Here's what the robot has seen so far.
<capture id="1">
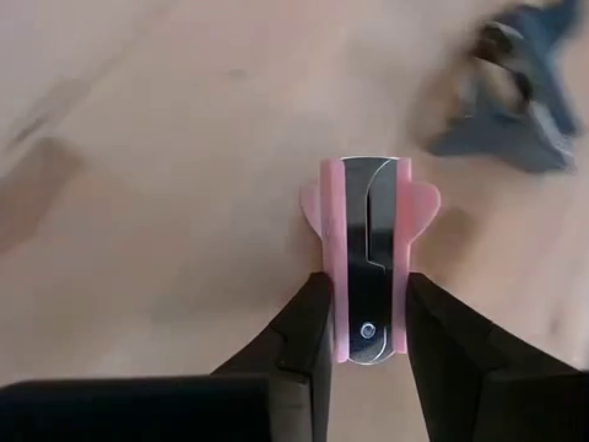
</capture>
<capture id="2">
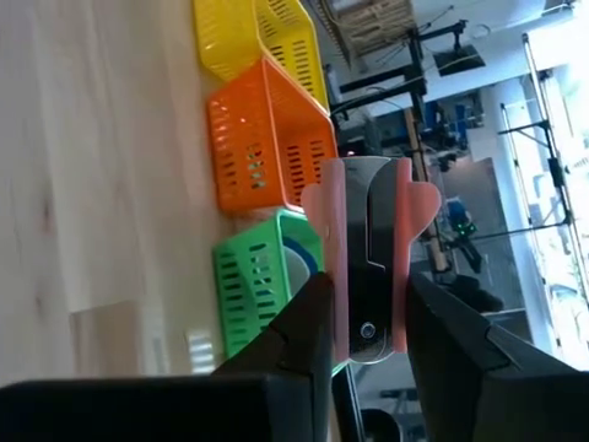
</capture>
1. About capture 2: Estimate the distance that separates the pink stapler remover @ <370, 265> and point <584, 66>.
Approximately 424.9 cm
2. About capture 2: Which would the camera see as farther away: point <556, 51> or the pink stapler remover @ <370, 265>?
Point <556, 51>
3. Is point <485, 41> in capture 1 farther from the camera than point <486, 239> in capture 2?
No
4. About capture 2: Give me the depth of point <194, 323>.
Approximately 24.6 cm
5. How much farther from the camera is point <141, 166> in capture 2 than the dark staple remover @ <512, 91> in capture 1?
10.8 cm
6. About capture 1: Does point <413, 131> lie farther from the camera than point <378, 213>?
Yes
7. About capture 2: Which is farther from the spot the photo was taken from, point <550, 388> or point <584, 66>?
Point <584, 66>
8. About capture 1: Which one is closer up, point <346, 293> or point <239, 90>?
Point <346, 293>
